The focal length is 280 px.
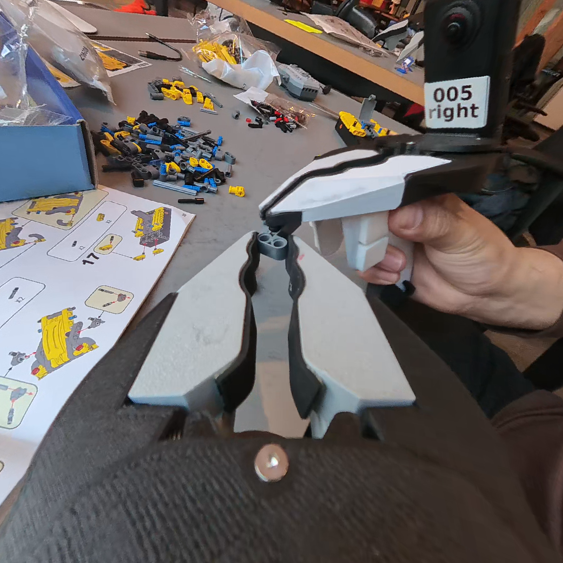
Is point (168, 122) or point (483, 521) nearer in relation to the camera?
point (483, 521)

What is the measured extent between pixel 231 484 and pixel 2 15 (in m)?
0.451

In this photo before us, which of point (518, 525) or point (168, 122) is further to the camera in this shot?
point (168, 122)

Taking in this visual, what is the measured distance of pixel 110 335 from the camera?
0.505ft

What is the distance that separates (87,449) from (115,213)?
20.9 cm

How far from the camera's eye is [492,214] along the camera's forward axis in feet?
3.114

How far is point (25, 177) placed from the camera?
0.188 meters

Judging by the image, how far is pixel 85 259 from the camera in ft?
0.603

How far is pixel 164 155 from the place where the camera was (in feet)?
0.917

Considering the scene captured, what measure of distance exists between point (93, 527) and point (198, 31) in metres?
0.801

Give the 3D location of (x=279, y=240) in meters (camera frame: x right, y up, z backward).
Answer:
(-0.001, 0.020, -0.130)

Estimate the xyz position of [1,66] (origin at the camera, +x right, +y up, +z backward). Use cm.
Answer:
(-20.0, 15.5, -18.6)

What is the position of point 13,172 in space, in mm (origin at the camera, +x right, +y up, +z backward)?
(-183, 75, -182)

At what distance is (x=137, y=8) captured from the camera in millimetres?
2253

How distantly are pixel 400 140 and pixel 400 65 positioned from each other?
0.749 metres

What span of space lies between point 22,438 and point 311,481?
0.465ft

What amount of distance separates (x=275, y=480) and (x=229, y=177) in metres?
0.298

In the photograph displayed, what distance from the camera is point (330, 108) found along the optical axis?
568 millimetres

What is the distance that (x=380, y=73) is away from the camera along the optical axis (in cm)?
61.8

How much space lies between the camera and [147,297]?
18.2 cm
